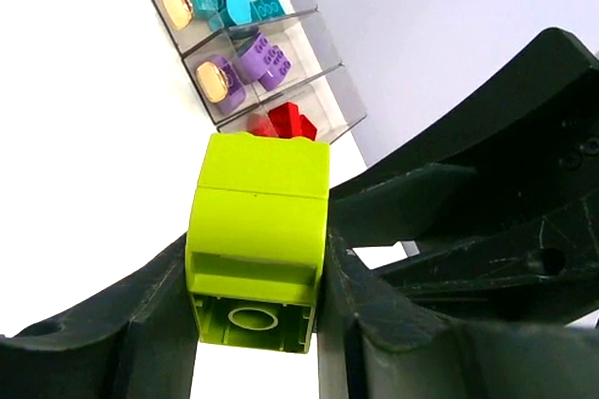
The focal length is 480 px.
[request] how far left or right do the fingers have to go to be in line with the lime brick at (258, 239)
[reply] 0.1 inches to the right
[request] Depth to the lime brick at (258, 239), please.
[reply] about 4.2 inches
